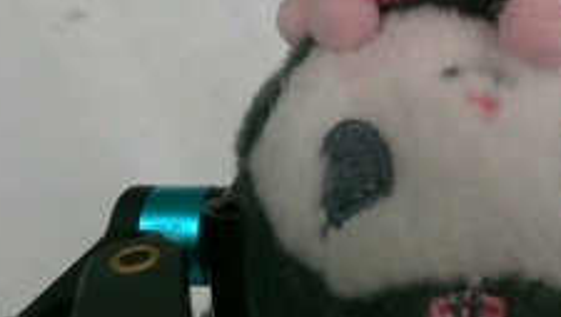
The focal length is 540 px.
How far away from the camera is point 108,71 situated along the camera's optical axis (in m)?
0.248

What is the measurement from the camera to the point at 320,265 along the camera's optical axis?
68mm

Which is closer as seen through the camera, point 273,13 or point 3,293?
point 3,293

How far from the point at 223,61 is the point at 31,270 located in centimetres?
10.9

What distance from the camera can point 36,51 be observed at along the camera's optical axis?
0.843ft

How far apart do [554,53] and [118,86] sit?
0.682ft

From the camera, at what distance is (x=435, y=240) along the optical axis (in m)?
0.062

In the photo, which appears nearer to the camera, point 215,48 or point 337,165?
point 337,165

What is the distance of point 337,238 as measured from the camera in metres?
0.067

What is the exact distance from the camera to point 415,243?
0.205 feet

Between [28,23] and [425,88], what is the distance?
243 millimetres

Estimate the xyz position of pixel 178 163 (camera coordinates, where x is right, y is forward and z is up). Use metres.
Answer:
(-0.039, 0.225, -0.002)

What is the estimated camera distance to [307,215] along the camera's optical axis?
0.069 m

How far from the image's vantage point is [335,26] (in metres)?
0.069

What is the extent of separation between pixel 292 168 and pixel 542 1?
0.038 m

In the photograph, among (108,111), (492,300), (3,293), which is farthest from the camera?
(108,111)

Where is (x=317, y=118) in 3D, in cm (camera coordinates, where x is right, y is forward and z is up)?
(0.5, 6.9, 0.5)

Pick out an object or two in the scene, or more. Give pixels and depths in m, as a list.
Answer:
- plush toy (450,200): 0.062 m
